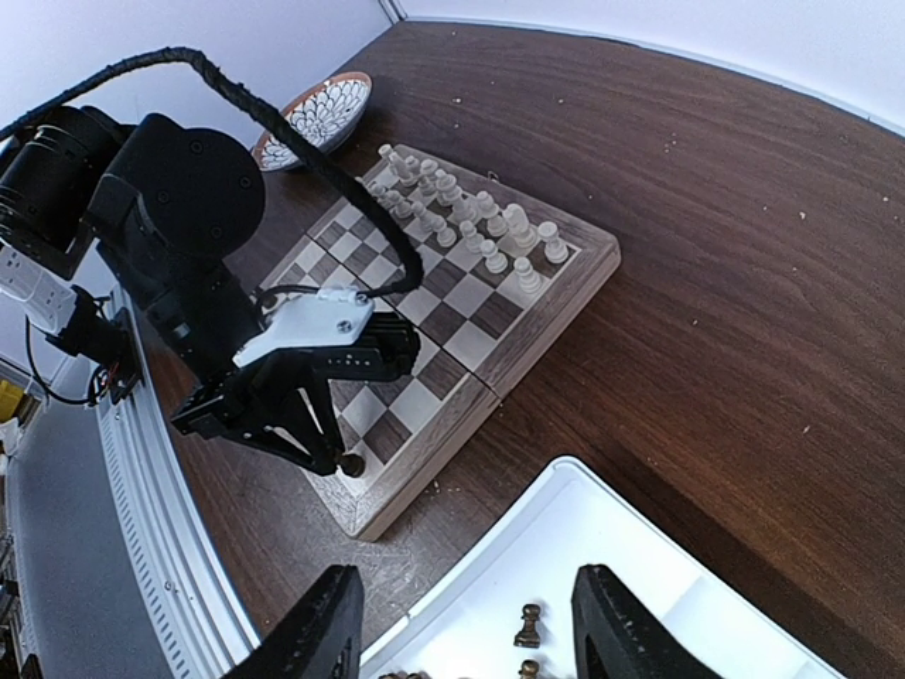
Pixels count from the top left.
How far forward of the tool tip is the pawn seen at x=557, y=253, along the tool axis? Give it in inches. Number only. 10.6
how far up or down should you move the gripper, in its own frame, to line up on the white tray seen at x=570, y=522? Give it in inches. down 5.1
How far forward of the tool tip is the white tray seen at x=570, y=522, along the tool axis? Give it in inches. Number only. 5.7
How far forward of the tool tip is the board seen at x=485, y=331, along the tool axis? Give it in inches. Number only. 9.8
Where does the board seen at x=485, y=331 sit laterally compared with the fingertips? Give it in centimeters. right 1.6
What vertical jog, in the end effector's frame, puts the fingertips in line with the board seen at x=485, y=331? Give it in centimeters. down 4.6
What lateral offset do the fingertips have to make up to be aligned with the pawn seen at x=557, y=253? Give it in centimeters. right 6.8
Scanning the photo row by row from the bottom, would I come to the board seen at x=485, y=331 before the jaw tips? no
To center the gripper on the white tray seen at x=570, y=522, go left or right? right
